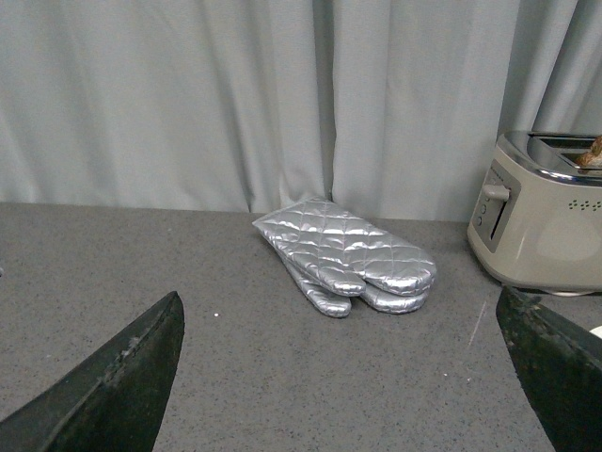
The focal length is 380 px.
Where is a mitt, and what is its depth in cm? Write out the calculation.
Position in the image: (342, 254)
Edges: (256, 220), (420, 306)
Size in pixels = sqrt((420 - 256)^2 + (306 - 220)^2) = 185 px
True size ≈ 28.5 cm
Distance = focal length * true size / size in pixels = 380 * 28.5 / 185 = 58.5 cm
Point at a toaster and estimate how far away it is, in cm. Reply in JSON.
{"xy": [545, 221], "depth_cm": 47.3}
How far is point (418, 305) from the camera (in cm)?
50.2
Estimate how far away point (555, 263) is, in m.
0.50
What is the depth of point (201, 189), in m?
0.69
